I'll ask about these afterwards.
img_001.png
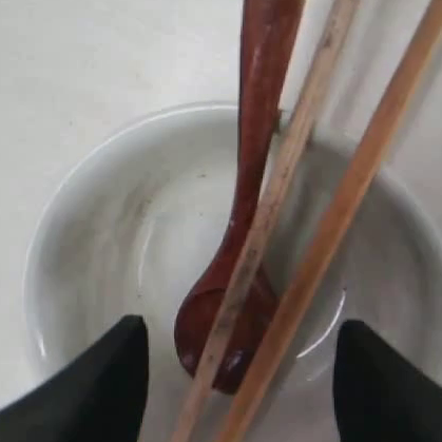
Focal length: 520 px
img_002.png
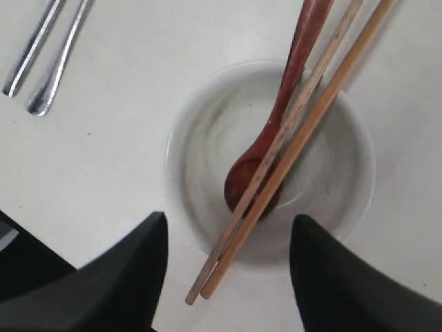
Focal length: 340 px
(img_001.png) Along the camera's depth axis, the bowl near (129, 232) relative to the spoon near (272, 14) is farther.
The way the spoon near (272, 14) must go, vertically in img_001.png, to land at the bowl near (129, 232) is down.
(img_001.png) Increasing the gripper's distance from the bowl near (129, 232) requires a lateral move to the right.
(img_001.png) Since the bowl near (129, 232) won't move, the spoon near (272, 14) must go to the left in the image to meet it.
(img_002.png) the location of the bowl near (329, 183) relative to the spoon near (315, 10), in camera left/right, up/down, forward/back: 2.7 cm to the right, 9.3 cm down and 6.2 cm forward
